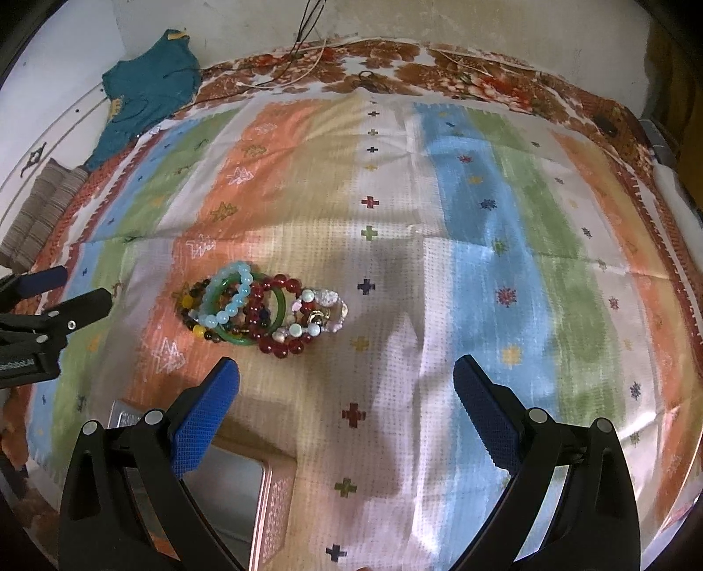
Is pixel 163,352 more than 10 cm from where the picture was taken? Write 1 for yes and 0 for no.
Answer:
1
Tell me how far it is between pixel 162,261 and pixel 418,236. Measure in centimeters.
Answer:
About 30.3 cm.
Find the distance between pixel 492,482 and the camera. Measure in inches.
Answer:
It's 6.1 in away.
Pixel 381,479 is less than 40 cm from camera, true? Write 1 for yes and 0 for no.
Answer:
1
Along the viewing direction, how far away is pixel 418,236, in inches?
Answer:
It's roughly 10.3 in from the lens.
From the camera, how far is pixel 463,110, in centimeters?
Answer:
It's roughly 44.3 cm from the lens.
